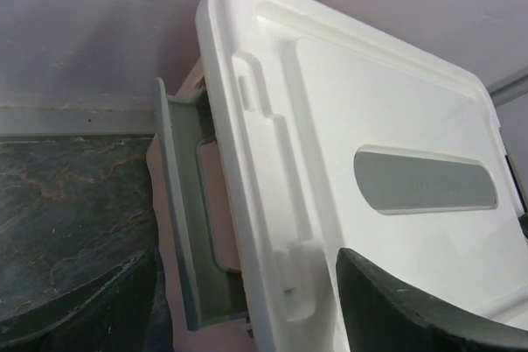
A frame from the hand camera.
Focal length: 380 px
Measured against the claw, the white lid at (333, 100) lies right.
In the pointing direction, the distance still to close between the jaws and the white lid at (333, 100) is 0.085 m.
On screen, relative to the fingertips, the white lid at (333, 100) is higher.
